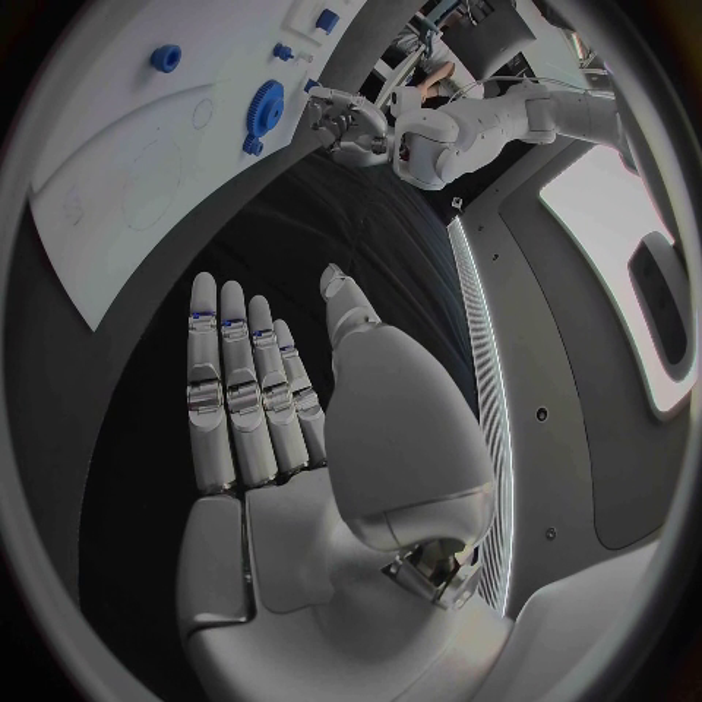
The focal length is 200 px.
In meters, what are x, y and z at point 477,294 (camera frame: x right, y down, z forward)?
(1.326, -0.446, 1.692)

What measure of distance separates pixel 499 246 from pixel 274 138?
92.34 inches

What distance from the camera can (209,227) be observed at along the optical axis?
23.0 cm

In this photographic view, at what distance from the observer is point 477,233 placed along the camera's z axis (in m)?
2.02

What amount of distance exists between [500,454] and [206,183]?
1614 millimetres

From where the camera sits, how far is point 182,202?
0.14 metres

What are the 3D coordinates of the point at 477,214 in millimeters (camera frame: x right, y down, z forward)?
(1834, -1509, 2130)

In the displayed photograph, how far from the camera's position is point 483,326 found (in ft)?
4.95

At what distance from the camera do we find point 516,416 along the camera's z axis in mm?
1021

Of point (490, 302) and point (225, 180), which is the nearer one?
point (225, 180)

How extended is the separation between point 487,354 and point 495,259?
0.93m

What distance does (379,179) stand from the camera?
147.4 centimetres

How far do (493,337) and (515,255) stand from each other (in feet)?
2.52

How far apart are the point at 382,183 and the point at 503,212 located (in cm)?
158.8

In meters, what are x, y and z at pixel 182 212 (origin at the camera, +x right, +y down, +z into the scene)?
(-0.169, -0.115, 0.145)

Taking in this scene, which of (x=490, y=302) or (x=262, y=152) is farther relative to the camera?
(x=490, y=302)

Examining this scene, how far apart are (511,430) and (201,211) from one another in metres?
1.66

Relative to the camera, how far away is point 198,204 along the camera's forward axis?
16.2cm

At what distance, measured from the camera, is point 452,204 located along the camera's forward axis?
249.0 centimetres

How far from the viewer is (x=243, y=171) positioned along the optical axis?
0.759 ft
